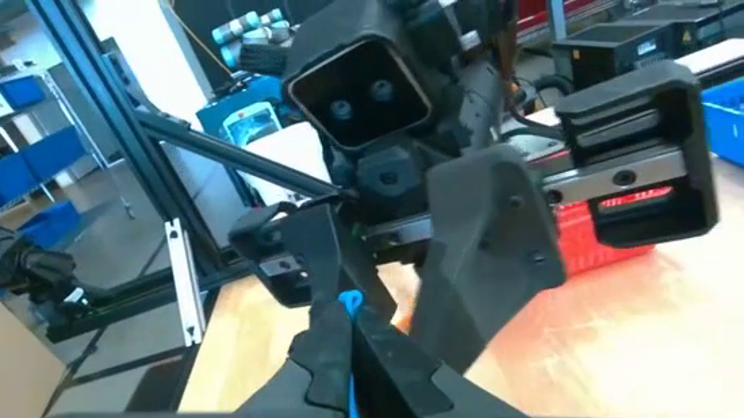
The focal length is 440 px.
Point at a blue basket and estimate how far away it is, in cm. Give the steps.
Pixel: (724, 96)
Edges: (723, 85), (723, 157)
Size in pixels = 157 - 85 = 72 px
Physical size ≈ 6.5 cm
Depth = focal length × physical size / size in pixels = 440 × 6.5 / 72 = 39.7 cm
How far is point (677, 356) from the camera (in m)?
0.26
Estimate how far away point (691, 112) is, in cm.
11.8
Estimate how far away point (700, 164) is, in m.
0.13
